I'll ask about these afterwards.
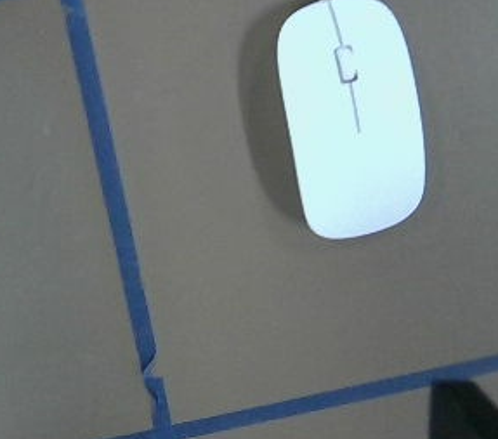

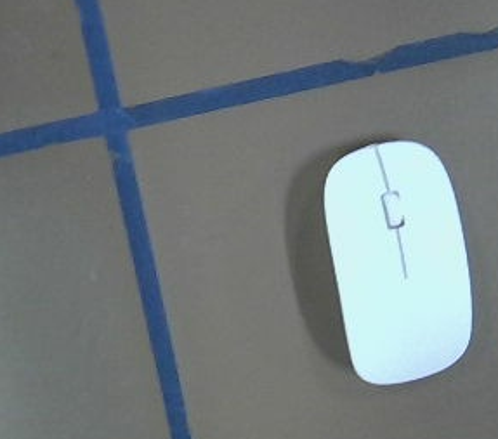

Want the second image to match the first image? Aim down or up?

Down.

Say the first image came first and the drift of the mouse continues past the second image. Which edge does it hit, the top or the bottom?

The bottom.

